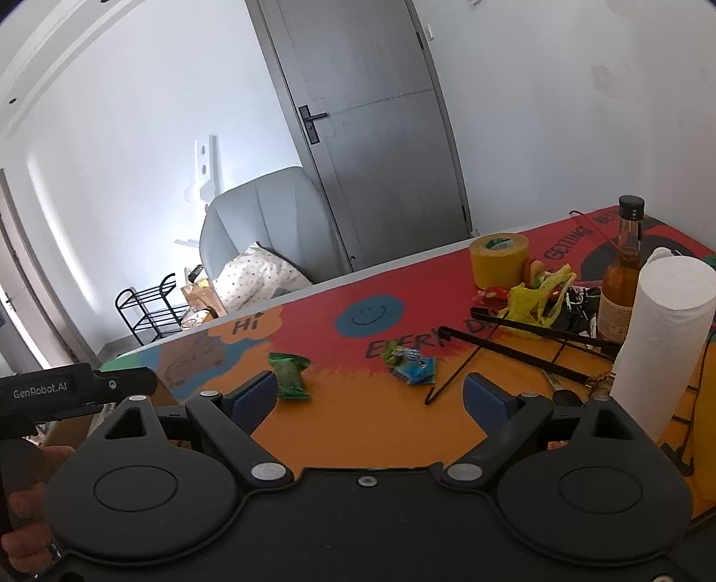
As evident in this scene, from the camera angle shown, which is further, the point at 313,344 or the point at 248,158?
the point at 248,158

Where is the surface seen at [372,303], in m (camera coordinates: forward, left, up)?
(0.472, -0.007, -0.010)

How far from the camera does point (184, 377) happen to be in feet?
1.49

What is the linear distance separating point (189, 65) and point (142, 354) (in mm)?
1800

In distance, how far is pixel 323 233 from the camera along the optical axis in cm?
99.1

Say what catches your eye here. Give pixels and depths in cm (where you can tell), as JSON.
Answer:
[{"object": "yellow tape roll", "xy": [498, 258], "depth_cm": 37.9}, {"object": "green snack packet", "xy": [291, 375], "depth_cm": 34.9}, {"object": "paper towel roll", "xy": [666, 331]}, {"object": "brown bottle", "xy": [622, 274], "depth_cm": 23.5}]

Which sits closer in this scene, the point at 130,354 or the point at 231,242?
the point at 130,354

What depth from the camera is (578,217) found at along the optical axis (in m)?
0.51

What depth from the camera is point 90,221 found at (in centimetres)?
181.5

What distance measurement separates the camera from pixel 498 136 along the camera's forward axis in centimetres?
113.2

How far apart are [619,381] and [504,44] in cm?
106.0

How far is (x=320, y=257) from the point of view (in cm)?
103.2

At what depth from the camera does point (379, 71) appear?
1.54 metres

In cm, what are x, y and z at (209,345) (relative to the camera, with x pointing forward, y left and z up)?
(51.2, 26.4, -8.4)

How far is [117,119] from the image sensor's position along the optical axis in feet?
4.92

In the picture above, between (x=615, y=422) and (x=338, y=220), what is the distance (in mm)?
1985

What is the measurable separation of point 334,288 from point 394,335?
0.18 metres

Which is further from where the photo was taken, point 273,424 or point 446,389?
point 273,424
